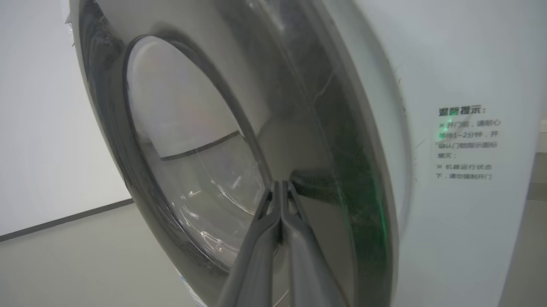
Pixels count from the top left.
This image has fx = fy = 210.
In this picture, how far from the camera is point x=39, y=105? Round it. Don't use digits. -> thirty-five inches
